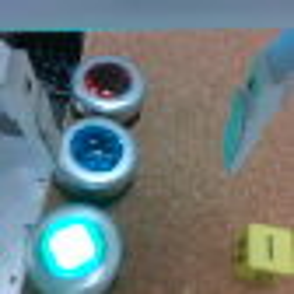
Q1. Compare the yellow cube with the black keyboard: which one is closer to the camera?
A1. the yellow cube

